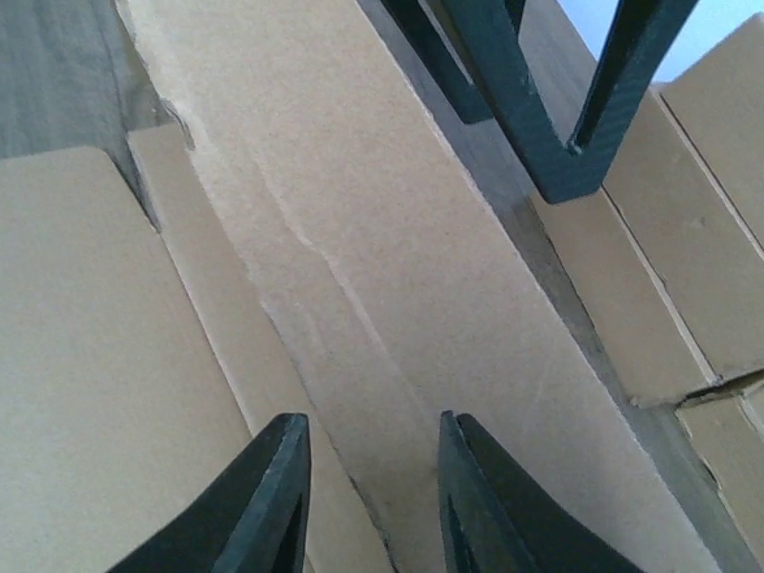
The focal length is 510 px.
Sideways distance, fingertips to the doubled cardboard at (725, 100) in meters? Digits only. Positive means right.
0.201
If we only count the gripper's forward direction, how far is the doubled cardboard at (725, 100) from the fingertips in meters? Digits only.
0.230
Up or down, in the image from the gripper's camera, to point the fingers at the doubled cardboard at (725, 100)?
up
